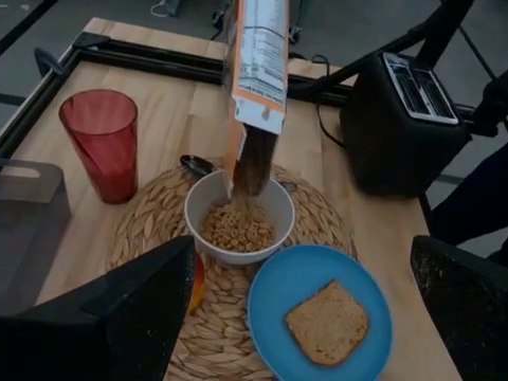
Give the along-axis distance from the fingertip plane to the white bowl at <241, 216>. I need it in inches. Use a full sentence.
The gripper's remaining advance to be level with the white bowl at <241, 216> is 13.9 inches.

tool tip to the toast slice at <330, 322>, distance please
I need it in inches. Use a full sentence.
The toast slice at <330, 322> sits 15.3 inches from the gripper's fingertips.

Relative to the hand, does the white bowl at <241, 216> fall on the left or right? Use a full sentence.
Aligning the TCP with the white bowl at <241, 216> requires a shift to the left.

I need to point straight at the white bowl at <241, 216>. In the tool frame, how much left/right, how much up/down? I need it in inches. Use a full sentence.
It's 2.6 inches to the left and 5.6 inches down in the gripper's frame.

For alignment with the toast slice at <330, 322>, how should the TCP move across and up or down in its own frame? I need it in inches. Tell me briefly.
It's 2.2 inches to the right and 10.5 inches down.

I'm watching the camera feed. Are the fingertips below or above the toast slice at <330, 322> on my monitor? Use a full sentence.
The fingertips appear above the toast slice at <330, 322> in the shot.

